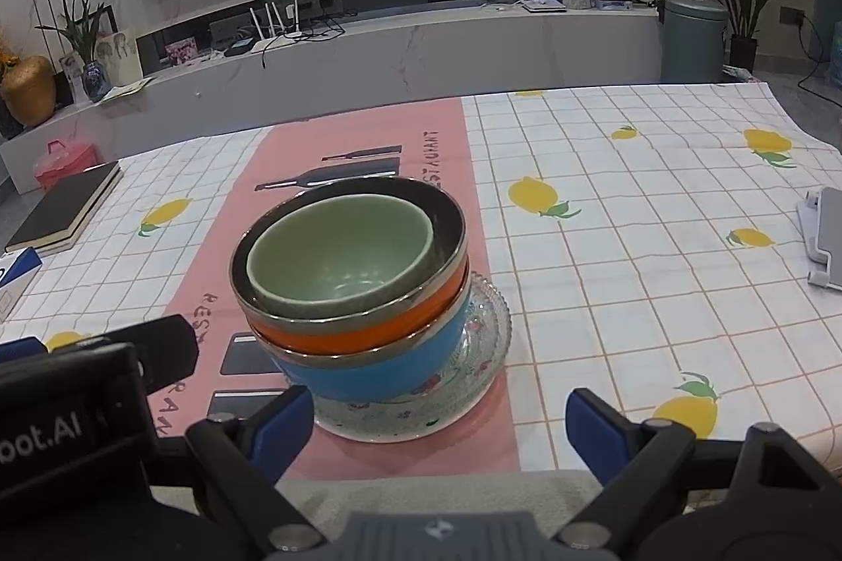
Prompt: To put the pink runner seen at (x=428, y=132) at the metal bowl seen at (x=421, y=304), which way in the frame must it move? Answer with up or down.
Response: Down.

Prompt: Is the metal bowl seen at (x=421, y=304) under 30 cm across? Answer yes or no.
Response: Yes.

Prompt: To reach where the metal bowl seen at (x=421, y=304) sits, must the pink runner seen at (x=428, y=132) move closer to the camera or farther from the camera?
Response: Closer.

